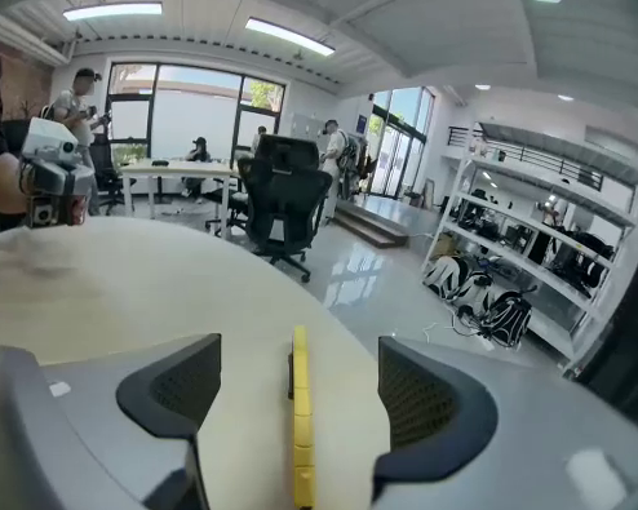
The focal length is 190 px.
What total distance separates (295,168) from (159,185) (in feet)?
11.420

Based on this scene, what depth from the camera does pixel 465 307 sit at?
5.334ft

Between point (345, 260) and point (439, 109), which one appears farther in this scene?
point (439, 109)

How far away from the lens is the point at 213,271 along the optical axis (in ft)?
0.941

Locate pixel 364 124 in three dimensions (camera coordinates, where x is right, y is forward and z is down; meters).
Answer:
(1.266, 4.466, -3.375)

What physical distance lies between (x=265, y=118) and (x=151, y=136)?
235.4cm

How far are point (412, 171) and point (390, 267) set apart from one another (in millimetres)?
5384

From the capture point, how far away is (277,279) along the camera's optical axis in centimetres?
30.7

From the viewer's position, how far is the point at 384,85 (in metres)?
2.770

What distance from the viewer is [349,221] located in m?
3.282

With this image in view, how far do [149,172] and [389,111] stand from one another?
5886mm

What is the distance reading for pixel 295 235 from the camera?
132.1cm

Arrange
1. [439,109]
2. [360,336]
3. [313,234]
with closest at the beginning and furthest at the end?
[360,336], [313,234], [439,109]

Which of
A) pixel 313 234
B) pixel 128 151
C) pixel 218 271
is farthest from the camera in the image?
pixel 128 151

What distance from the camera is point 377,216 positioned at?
3.536 metres

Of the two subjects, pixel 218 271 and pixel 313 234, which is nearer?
pixel 218 271

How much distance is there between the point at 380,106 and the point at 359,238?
4200mm

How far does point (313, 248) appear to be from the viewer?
2244 millimetres

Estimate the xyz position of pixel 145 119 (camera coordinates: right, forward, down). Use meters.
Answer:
(-3.172, 2.294, -2.526)

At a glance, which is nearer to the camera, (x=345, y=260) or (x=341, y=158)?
(x=345, y=260)

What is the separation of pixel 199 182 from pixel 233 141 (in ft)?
4.164

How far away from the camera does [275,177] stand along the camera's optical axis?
0.934 meters

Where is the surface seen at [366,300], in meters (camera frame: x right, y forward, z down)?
(0.393, 1.596, 0.375)
